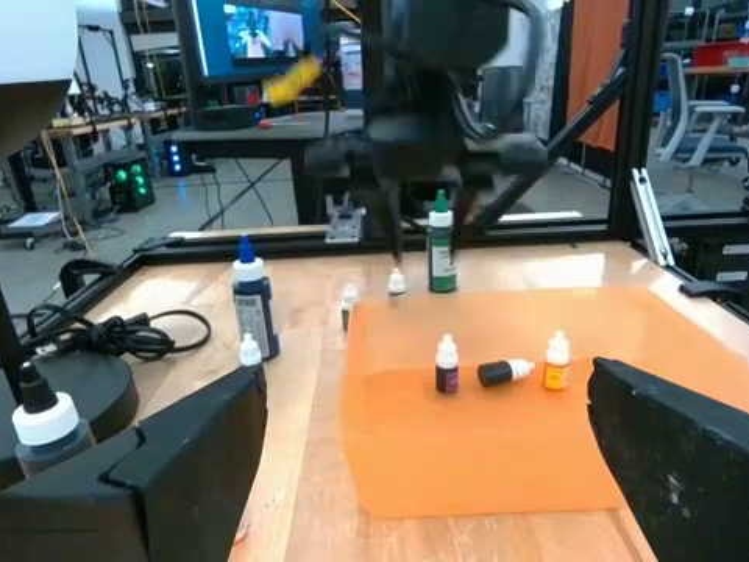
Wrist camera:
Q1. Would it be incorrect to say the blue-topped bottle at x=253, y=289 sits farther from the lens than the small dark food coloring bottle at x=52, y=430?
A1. no

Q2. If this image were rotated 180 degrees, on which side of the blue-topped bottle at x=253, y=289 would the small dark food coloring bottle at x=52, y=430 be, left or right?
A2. right

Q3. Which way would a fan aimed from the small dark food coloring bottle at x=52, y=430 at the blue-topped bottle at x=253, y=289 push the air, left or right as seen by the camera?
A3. right

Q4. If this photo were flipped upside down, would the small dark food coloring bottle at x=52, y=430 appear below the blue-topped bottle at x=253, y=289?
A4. no

